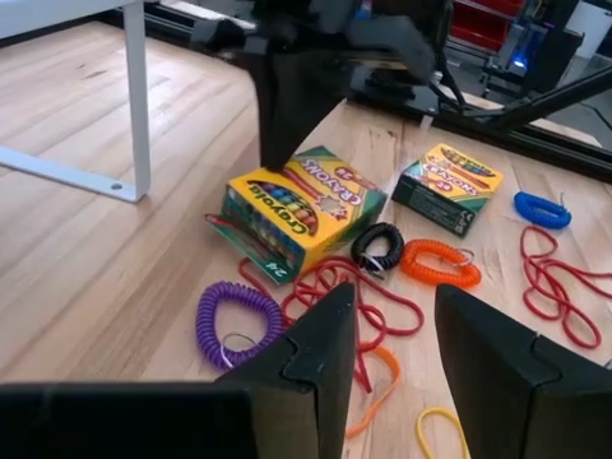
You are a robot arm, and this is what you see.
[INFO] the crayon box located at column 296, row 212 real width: 3.1 inches
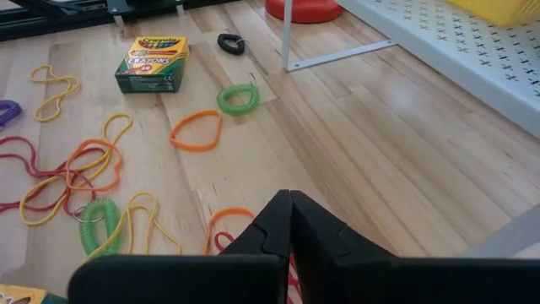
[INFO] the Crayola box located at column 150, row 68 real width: 3.2 inches
